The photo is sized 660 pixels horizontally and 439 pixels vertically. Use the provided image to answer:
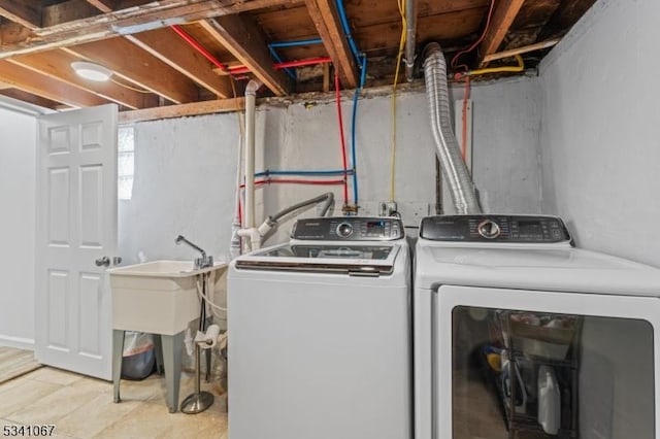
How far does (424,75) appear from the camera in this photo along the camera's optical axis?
6.53ft

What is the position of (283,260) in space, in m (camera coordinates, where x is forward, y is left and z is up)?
(1.26, 0.18, -0.16)

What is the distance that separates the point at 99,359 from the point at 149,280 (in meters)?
0.87

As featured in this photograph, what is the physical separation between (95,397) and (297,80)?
2.52 m

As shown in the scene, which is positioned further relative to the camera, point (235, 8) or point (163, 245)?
point (163, 245)

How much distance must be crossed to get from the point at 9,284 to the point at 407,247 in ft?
11.6

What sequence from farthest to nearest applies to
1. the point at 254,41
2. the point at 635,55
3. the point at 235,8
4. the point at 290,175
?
the point at 290,175 → the point at 254,41 → the point at 235,8 → the point at 635,55

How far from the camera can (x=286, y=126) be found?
2.32m

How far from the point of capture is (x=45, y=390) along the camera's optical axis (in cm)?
214

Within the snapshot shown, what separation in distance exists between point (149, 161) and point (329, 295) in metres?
2.20

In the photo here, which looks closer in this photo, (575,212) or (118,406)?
(575,212)

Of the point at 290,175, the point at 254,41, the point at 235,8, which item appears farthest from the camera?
the point at 290,175

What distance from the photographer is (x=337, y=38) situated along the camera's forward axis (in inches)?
63.6

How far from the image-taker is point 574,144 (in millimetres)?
1490

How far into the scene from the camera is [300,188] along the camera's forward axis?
2.28 meters

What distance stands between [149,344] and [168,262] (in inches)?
23.4

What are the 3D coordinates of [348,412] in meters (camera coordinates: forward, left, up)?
(1.12, -0.06, -0.67)

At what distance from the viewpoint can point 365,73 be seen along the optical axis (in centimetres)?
217

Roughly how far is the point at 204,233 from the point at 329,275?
1620mm

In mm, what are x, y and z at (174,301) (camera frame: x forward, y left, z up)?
(1905, 918, -485)

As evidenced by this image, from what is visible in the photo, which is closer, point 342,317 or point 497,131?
point 342,317

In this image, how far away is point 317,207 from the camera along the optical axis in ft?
7.26

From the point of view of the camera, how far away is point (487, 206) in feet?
6.47
